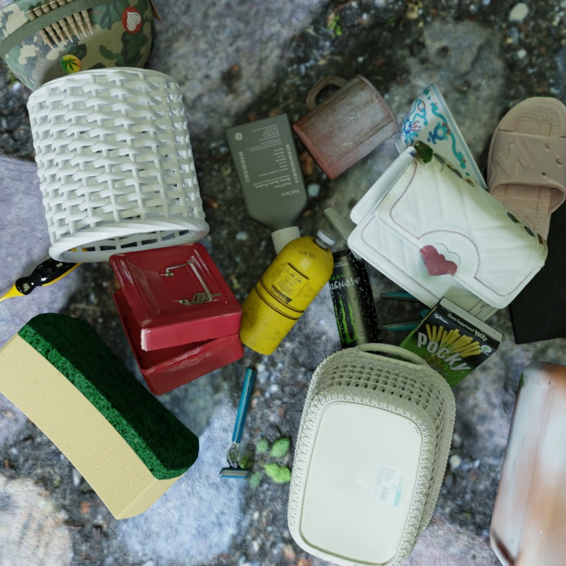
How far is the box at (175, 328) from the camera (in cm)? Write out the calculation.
Edges: (124, 252), (176, 388)
Actual size ≈ 17.5 cm
Size in the image = √((176 − 124)² + (388 − 252)²) = 146 px
Focal length ≈ 720 px
Distance = focal length × actual size ÷ size in the image = 720 × 17.5 ÷ 146 = 86.3 cm
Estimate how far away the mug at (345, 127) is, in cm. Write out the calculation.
Edges: (304, 145), (378, 91)
Actual size ≈ 11.7 cm
Size in the image = √((378 − 304)² + (145 − 91)²) = 92 px
Distance = focal length × actual size ÷ size in the image = 720 × 11.7 ÷ 92 = 91.6 cm
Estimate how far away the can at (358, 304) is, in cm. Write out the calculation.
Edges: (343, 249), (362, 344)
Actual size ≈ 12.3 cm
Size in the image = √((362 − 343)² + (344 − 249)²) = 97 px
Distance = focal length × actual size ÷ size in the image = 720 × 12.3 ÷ 97 = 91.3 cm
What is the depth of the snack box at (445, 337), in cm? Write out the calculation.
Edges: (426, 314), (484, 361)
Actual size ≈ 9.0 cm
Size in the image = √((484 − 426)² + (361 − 314)²) = 75 px
Distance = focal length × actual size ÷ size in the image = 720 × 9.0 ÷ 75 = 86.4 cm
